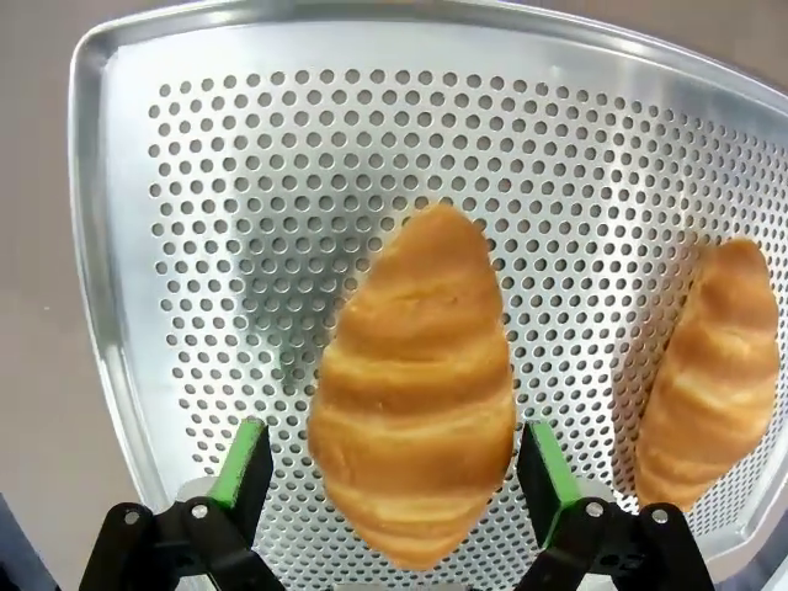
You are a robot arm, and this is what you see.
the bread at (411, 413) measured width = 2.4 inches
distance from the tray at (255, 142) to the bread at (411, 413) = 3.9 inches
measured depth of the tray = 5.3 inches
